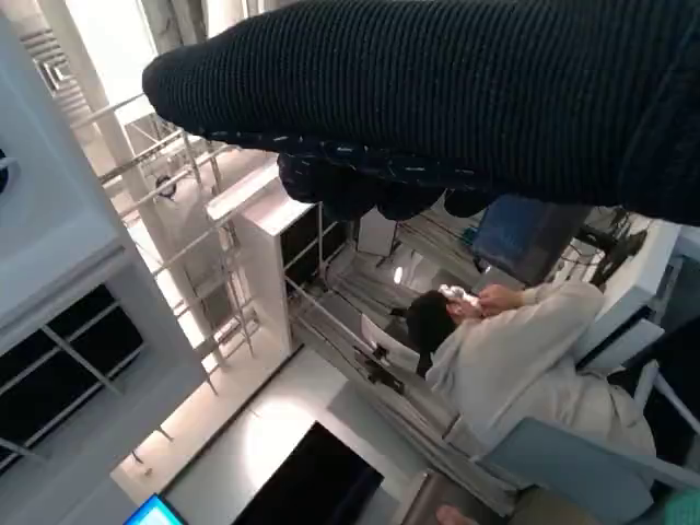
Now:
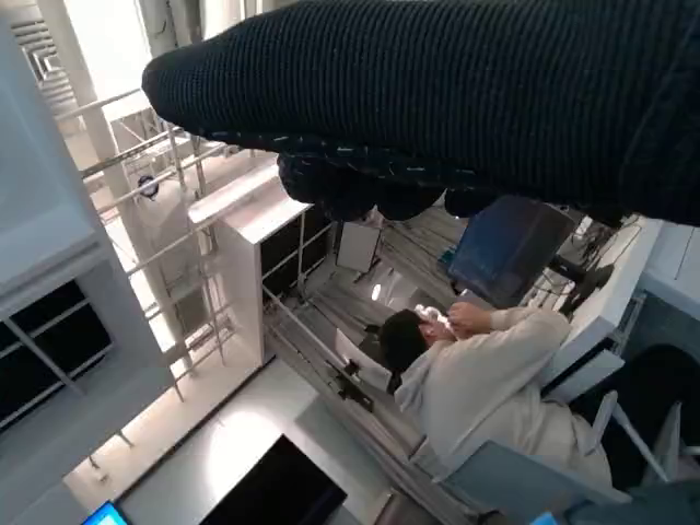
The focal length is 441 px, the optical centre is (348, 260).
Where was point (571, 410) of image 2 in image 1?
[609, 382]
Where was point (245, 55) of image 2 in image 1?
on the gripper
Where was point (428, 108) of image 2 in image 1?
on the gripper
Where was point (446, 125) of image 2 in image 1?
on the gripper
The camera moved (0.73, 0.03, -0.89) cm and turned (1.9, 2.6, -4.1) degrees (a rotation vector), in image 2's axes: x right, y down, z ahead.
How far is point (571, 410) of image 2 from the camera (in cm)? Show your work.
Match in image 1: (609, 382)
Lens distortion: small
Without the rotation = (609, 382) rotated by (-1.9, -2.6, 4.1) degrees = (576, 412)
Parallax in x = 576 − 571 = 5 px, too small to triangulate
Depth ≈ 113.5 cm
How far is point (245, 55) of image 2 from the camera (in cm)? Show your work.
Match in image 1: it moves with the camera, so can't triangulate
Depth ≈ 7.2 cm
